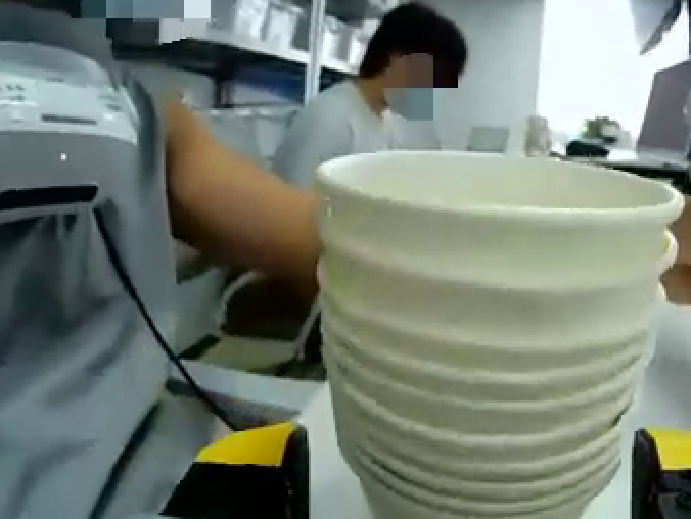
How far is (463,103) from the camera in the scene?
15.281ft

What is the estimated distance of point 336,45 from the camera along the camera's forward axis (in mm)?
2409

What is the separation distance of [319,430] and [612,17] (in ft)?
17.208

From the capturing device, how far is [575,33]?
3.882 meters

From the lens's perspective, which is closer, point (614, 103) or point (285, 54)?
point (285, 54)

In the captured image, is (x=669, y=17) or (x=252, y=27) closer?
(x=669, y=17)

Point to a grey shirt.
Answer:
[13, 354]

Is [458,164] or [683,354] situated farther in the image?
[683,354]

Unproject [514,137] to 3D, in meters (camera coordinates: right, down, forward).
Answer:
(1.868, -1.392, 4.503)

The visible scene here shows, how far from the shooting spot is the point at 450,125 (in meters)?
4.777

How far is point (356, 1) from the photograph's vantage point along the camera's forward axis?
270.5 centimetres

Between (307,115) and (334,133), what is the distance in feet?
0.315

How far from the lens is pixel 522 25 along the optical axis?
4150 millimetres

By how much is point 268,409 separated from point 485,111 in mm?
4798

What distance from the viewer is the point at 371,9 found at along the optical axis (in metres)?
2.913

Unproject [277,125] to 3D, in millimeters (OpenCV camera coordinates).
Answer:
(-363, -653, 2085)

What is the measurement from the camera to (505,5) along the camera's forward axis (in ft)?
13.674

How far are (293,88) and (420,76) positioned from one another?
7.122 feet
